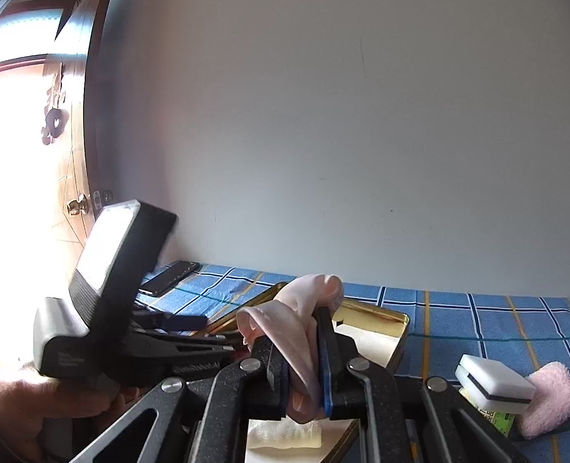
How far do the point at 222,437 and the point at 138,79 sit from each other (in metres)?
0.863

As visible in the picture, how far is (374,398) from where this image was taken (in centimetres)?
5.7

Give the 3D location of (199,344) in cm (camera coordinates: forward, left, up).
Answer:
(15.9, 6.1, -7.8)

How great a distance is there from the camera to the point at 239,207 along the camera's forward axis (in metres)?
0.517

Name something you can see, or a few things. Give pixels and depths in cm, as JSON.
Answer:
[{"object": "pink cloth", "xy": [298, 319], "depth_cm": 10.3}]

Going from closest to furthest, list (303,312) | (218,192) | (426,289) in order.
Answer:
(303,312) < (426,289) < (218,192)

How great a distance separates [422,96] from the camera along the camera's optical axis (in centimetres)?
30.7

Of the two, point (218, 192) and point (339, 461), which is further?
point (218, 192)

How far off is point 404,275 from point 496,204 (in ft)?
0.665

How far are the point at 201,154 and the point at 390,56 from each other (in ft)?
1.391

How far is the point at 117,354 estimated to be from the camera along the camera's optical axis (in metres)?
0.098

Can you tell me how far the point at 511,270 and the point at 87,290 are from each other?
0.524 m

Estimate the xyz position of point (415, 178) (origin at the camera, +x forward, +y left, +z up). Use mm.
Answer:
(352, -198, 85)

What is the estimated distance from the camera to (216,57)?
17.62 inches

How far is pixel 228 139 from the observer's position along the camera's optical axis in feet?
1.598

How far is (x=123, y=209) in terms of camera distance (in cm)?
12.2

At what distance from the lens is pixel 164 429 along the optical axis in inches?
1.78

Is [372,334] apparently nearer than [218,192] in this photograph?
Yes
